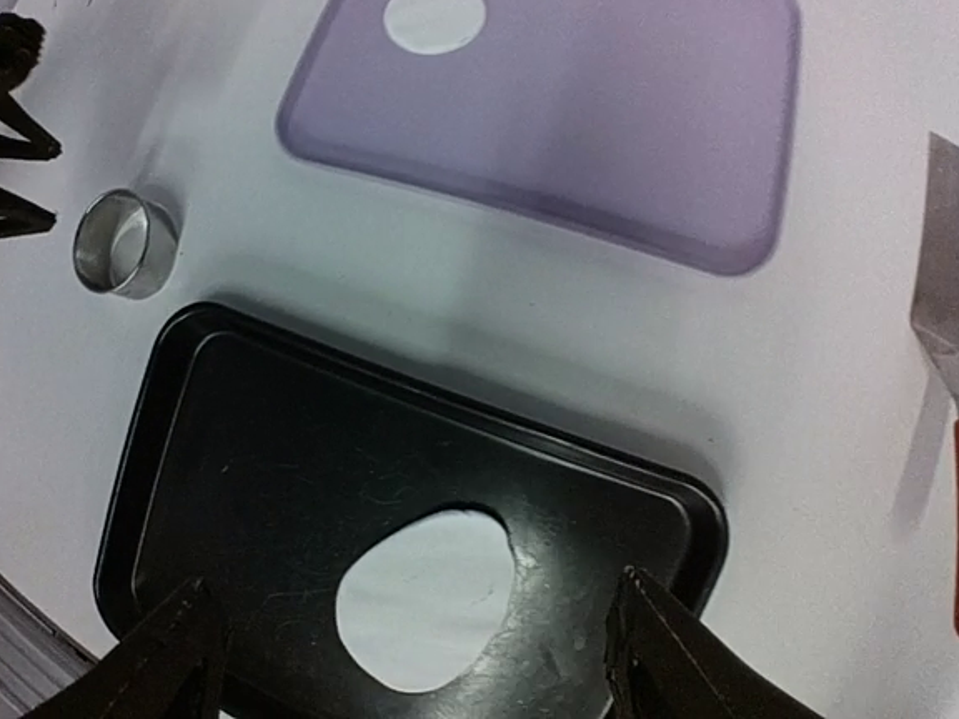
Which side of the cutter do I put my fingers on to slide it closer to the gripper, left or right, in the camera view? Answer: left
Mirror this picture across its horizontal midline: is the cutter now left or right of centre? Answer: left
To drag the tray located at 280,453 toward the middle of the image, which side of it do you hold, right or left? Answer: right
